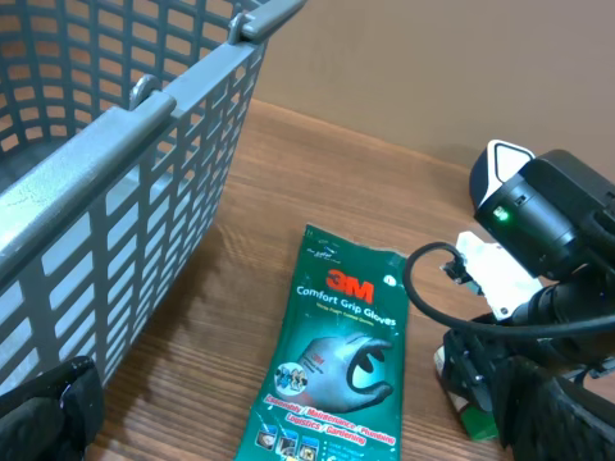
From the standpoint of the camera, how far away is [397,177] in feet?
2.231

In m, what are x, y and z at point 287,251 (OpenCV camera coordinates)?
(-0.024, 0.025, 0.498)

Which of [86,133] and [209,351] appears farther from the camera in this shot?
[209,351]

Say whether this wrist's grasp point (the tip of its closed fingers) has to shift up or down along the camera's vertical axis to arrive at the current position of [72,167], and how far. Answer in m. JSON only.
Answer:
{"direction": "up", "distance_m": 0.051}

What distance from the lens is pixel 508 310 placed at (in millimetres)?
328

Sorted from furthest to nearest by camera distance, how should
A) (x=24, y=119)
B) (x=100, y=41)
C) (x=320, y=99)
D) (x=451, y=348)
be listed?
(x=320, y=99) → (x=24, y=119) → (x=100, y=41) → (x=451, y=348)

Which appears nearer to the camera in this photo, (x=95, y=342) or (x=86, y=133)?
(x=86, y=133)

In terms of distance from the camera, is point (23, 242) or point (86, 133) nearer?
point (23, 242)

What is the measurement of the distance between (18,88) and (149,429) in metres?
0.383

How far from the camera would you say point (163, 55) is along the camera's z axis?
1.316 feet

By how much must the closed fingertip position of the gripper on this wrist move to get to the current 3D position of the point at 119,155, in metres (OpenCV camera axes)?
(-0.055, -0.057, 0.029)

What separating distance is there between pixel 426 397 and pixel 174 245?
0.285 metres

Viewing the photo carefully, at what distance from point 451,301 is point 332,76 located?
0.413m

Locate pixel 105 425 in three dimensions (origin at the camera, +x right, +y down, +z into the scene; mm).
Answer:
(-157, 152, 319)

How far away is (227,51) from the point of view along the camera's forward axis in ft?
0.688

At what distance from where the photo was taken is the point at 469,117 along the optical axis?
2.309 feet

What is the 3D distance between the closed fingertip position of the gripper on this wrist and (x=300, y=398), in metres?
0.284

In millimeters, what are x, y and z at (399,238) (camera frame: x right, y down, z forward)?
(126, 11, 573)

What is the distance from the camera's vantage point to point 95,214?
15.6 cm

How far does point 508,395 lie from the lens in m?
0.095

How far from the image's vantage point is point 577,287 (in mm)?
258

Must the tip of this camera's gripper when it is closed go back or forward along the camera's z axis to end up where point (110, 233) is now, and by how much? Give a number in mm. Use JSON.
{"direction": "forward", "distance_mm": 87}

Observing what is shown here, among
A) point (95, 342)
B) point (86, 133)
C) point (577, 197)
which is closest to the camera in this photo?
point (86, 133)

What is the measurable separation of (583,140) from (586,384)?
0.421m

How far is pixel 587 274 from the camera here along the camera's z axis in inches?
9.91

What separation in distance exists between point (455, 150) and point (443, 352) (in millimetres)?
464

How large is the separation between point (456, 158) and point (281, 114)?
32.6 cm
